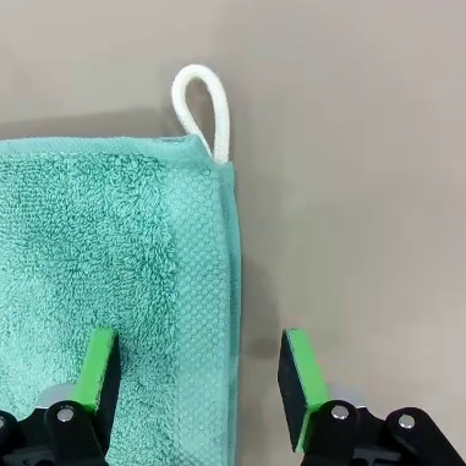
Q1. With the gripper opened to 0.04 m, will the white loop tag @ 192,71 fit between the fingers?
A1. yes

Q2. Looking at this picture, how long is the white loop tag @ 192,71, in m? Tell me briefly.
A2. I'd guess 0.03 m.

